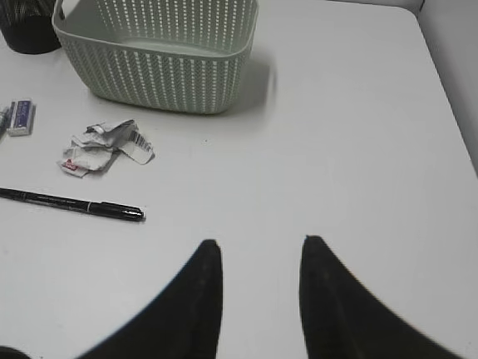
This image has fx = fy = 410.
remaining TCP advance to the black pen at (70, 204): 23.9 centimetres
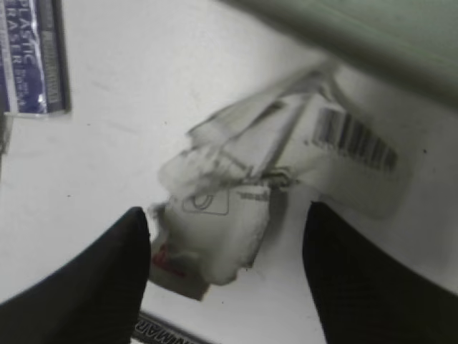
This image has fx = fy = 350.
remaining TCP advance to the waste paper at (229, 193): 0.9 centimetres
